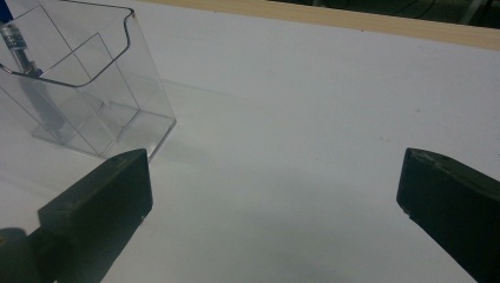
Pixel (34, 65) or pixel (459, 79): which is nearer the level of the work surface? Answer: Pixel (459, 79)
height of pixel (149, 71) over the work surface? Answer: 0.06m
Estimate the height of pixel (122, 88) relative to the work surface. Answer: 0.07m
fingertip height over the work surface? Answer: 0.08m
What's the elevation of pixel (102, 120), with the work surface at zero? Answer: 0.06m
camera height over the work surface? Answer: 0.17m
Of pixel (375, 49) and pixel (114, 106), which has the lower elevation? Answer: Pixel (375, 49)
